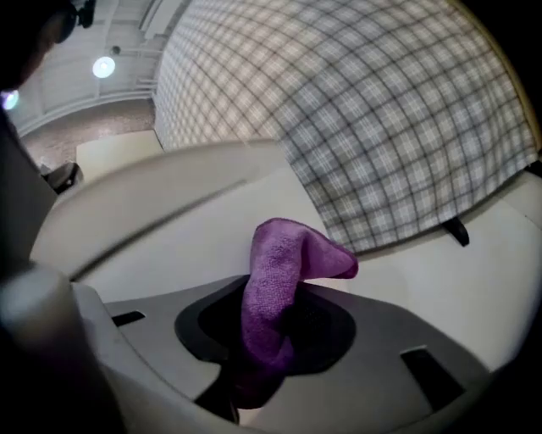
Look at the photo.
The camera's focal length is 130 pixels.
[INFO] the surface at (202, 119) distance from lens (cm): 48.0
[INFO] camera-to-surface at (362, 170) distance (cm): 29.5
[INFO] the surface at (318, 209)/the surface at (316, 161) closer to camera: surface at (316, 161)
[INFO] estimated depth of the surface at (321, 186) (cm): 37.2
[INFO] the surface at (341, 204) depth (from camera) (cm): 36.3
[INFO] lens-to-surface at (284, 130) distance (cm): 34.8
